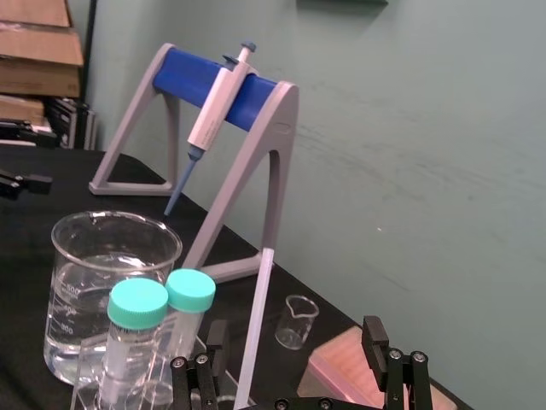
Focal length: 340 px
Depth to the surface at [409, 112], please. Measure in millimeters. 666 millimeters
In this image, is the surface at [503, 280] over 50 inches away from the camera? No
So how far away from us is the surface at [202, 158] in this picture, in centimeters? 109.8 centimeters
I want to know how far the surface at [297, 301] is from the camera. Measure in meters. 0.399 meters
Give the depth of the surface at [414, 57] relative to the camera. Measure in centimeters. 65.4 centimeters
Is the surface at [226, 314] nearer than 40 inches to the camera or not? Yes
